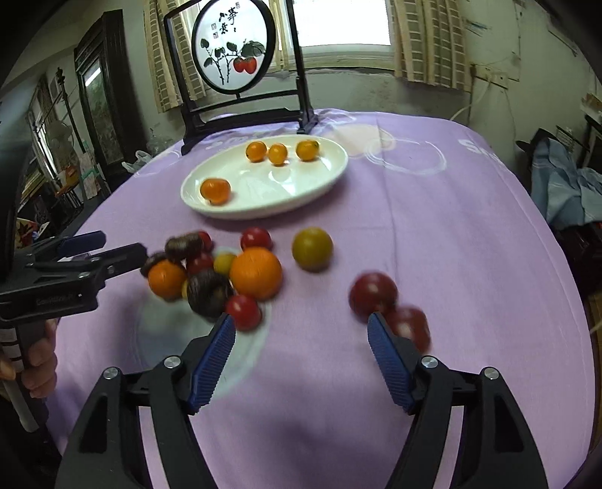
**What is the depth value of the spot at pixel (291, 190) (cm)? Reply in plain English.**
That's 31.1 centimeters.

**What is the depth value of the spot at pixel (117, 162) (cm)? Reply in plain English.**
That's 121.8 centimeters.

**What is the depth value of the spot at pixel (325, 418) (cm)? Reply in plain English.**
That's 13.0 centimeters.

